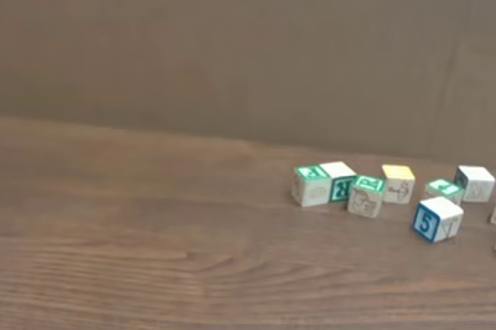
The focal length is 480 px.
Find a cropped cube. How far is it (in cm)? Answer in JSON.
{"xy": [436, 222], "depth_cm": 43.8}
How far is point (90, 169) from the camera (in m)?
0.52
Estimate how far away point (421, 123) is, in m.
0.60
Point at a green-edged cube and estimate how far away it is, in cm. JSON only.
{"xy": [367, 189], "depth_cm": 46.6}
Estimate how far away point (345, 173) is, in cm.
48.9
